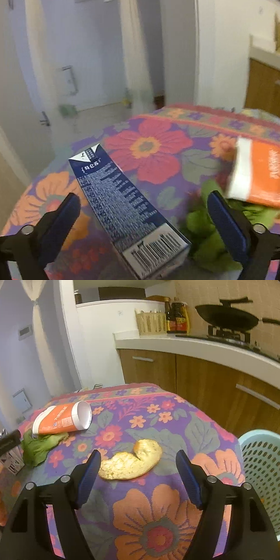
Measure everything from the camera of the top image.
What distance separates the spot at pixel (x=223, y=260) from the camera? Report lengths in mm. Estimated at 100 mm.
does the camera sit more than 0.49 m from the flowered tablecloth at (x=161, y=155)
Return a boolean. false
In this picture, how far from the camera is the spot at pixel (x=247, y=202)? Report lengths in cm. Roughly 12.7 cm from the viewpoint.
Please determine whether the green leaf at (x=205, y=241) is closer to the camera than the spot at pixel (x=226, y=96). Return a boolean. true
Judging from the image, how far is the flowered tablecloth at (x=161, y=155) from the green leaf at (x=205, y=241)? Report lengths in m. Best guess: 0.132 m.
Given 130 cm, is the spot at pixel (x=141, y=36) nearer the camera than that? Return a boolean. true
